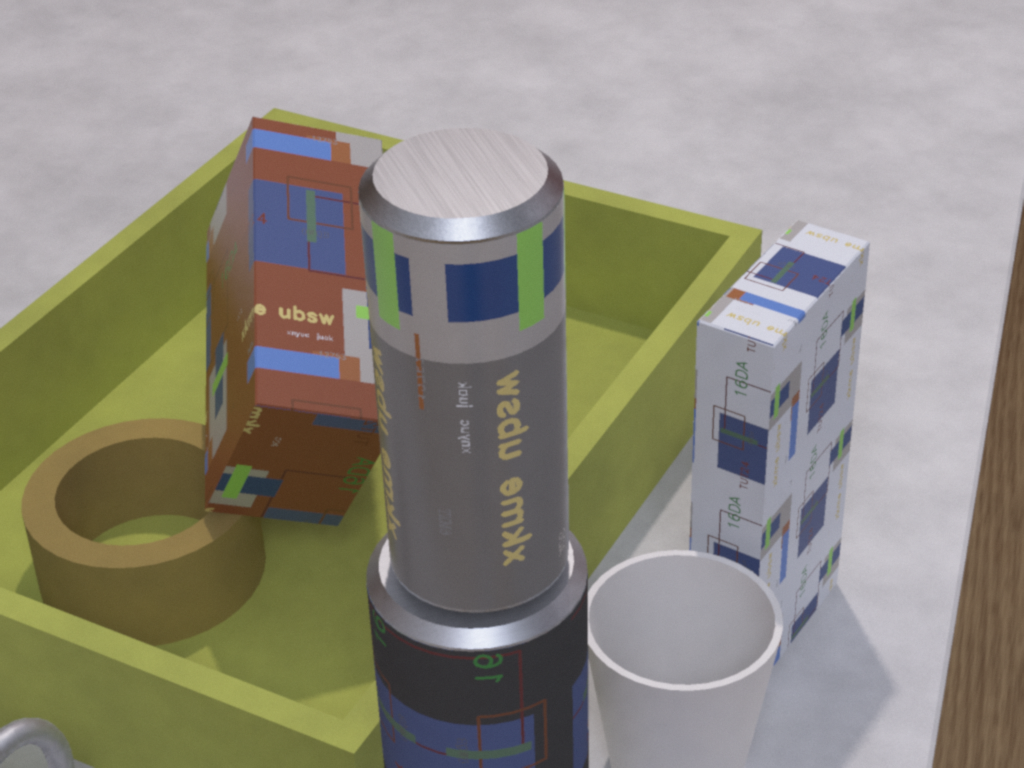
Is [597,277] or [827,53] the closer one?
[597,277]

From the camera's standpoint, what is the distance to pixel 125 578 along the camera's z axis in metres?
0.864

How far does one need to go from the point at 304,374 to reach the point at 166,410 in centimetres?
21.9

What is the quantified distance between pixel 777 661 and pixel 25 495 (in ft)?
1.139

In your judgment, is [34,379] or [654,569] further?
[34,379]

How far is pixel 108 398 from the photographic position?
3.405 ft

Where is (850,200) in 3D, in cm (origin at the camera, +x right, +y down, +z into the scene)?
(20.1, -10.9, 117.9)

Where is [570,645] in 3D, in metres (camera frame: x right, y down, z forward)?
(0.017, 0.077, 0.585)

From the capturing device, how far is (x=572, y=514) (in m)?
0.879

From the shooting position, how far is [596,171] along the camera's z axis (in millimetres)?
1213

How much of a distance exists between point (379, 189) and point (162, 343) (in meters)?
0.593

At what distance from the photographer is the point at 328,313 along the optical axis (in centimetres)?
85.3

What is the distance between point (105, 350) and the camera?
1.028 m

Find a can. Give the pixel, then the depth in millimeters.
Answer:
(469, 364), 512 millimeters

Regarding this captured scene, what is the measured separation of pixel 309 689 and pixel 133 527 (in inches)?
5.70

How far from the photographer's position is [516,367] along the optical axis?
0.517 metres

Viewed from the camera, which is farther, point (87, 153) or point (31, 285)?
point (87, 153)

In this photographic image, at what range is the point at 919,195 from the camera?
3.875ft
